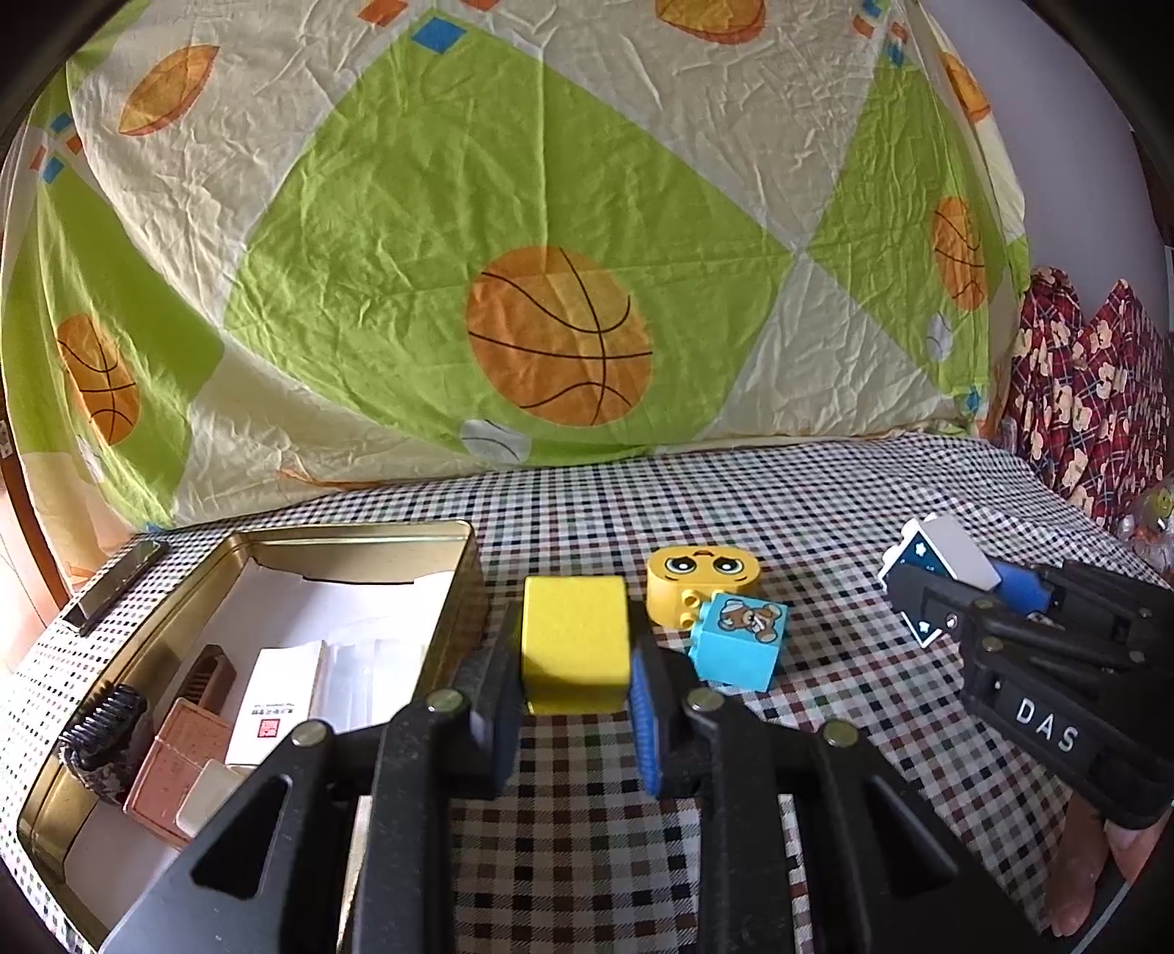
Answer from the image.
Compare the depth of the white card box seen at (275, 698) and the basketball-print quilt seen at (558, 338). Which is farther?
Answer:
The basketball-print quilt is farther.
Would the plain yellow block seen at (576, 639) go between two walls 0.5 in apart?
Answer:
no
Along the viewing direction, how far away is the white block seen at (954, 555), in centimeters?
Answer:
The camera is 11.9 cm from the white block seen at (954, 555).
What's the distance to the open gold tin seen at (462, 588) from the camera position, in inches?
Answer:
Somewhere near 8.3 in.
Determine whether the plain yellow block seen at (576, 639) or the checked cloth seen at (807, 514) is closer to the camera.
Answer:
Should be the plain yellow block.
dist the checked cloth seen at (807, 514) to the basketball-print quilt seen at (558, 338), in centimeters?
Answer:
My estimate is 24.9 cm.
